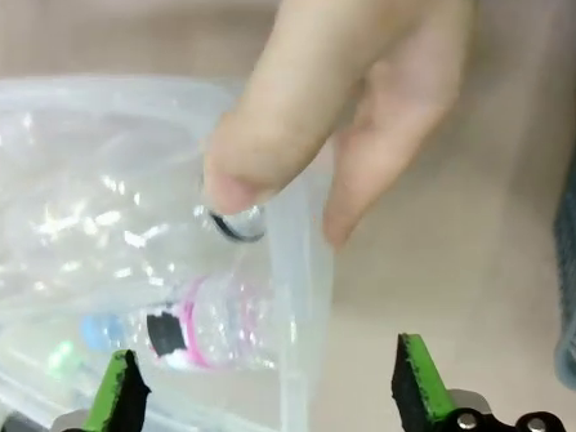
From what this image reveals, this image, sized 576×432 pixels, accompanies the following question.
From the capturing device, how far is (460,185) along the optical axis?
29.9 centimetres

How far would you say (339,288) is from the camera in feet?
1.208

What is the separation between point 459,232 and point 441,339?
0.315 feet

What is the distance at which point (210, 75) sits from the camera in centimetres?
32.9

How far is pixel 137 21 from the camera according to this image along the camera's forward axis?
32.7cm

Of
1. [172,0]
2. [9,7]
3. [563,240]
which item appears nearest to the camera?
[563,240]

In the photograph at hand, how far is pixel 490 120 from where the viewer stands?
0.900 feet

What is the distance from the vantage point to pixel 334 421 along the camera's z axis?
43.6cm

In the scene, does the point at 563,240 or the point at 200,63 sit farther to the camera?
the point at 200,63

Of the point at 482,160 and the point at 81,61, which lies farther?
the point at 81,61

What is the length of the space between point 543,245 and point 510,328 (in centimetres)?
7.4

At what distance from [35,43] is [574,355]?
1.549ft

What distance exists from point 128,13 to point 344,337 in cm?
31.7

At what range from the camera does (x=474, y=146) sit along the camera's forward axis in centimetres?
28.5

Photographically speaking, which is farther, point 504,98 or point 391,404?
point 391,404

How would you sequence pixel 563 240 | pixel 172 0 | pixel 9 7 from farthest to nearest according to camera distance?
pixel 9 7
pixel 172 0
pixel 563 240

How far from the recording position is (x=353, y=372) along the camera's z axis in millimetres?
400

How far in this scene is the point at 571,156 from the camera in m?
0.262

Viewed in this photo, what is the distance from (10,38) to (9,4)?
0.034 m

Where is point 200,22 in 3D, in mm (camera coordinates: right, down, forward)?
(-61, -139, 312)

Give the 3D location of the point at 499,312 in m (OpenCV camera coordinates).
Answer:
(0.161, 0.071, 0.326)

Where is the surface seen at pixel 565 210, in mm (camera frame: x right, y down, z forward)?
(173, -6, 258)

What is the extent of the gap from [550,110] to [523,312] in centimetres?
15.1
